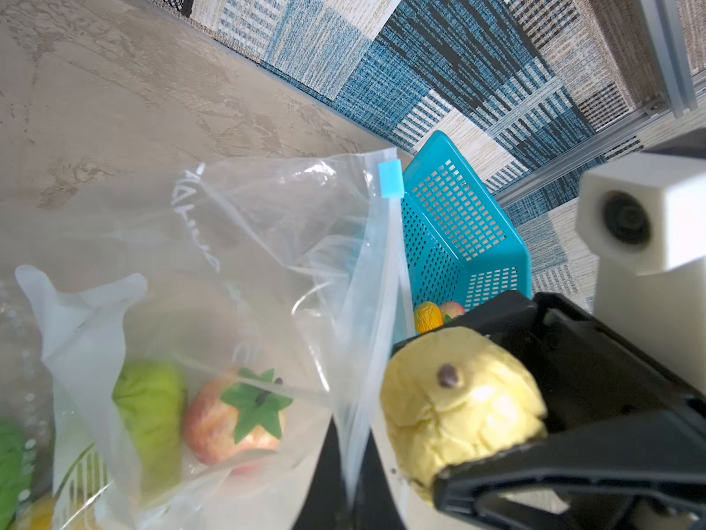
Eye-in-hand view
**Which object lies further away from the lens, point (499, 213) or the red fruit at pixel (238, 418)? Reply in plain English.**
Between point (499, 213) and the red fruit at pixel (238, 418), the greater distance from the camera belongs to point (499, 213).

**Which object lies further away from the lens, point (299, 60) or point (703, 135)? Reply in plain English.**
Between point (299, 60) and point (703, 135), the greater distance from the camera belongs to point (299, 60).

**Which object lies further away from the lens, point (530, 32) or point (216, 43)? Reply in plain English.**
Between point (530, 32) and point (216, 43), the greater distance from the camera belongs to point (530, 32).

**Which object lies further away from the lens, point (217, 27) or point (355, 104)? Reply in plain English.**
Between point (217, 27) and point (355, 104), the greater distance from the camera belongs to point (355, 104).

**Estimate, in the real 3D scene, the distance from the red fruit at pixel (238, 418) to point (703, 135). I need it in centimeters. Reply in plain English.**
Measured in 3D, the distance from the red fruit at pixel (238, 418) to point (703, 135) is 23.9 centimeters.

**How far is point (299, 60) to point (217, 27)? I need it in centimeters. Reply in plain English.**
The actual distance between point (299, 60) and point (217, 27) is close to 11.6 centimeters.

